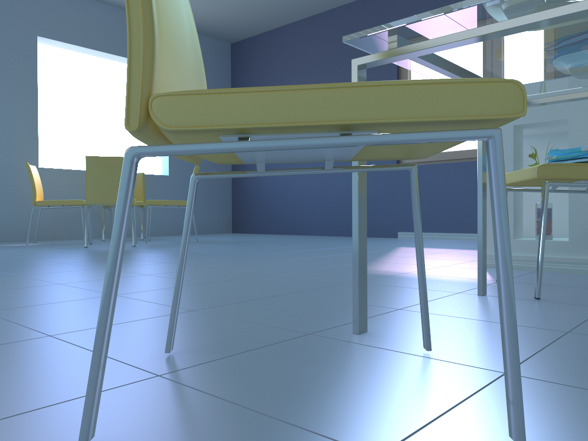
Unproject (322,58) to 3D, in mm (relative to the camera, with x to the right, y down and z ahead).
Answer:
(318, -1813, 5690)

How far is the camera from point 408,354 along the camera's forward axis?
0.88 meters

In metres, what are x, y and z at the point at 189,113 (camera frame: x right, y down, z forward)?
(-0.11, -0.11, 0.52)

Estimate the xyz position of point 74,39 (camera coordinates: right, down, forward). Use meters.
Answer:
(-2.23, -1.84, 5.18)

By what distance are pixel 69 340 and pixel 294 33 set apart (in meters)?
5.56

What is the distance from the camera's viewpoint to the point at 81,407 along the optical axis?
64 centimetres

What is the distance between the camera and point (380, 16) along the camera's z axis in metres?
5.18

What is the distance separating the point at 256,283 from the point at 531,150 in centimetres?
157

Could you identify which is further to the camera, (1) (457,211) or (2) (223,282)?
(1) (457,211)

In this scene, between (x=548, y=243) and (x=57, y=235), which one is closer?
(x=548, y=243)

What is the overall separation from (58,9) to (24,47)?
56cm

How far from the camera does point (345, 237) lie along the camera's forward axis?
17.5 feet

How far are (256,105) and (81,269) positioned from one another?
203 cm

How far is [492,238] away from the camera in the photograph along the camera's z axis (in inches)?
88.9

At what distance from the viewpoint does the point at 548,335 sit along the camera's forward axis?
3.32 ft

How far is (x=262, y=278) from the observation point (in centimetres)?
193

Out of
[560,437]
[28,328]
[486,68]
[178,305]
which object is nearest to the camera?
[560,437]

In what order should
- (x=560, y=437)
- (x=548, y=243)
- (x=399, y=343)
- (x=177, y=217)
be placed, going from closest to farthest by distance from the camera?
(x=560, y=437)
(x=399, y=343)
(x=548, y=243)
(x=177, y=217)

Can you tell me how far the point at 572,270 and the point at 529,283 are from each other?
40cm

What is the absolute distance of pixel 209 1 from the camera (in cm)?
538

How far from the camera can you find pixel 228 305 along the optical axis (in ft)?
4.48

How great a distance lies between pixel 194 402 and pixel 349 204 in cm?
488

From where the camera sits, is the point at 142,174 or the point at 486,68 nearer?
the point at 486,68
